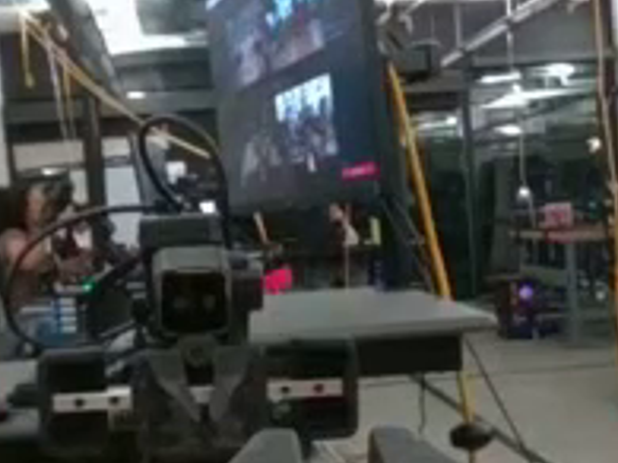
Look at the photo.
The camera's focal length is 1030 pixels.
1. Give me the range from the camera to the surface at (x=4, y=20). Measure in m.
around 4.61 metres
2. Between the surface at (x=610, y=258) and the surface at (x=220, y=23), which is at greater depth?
the surface at (x=610, y=258)
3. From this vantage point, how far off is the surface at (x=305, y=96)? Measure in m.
around 1.25 metres
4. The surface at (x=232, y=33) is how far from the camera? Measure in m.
around 1.51 metres
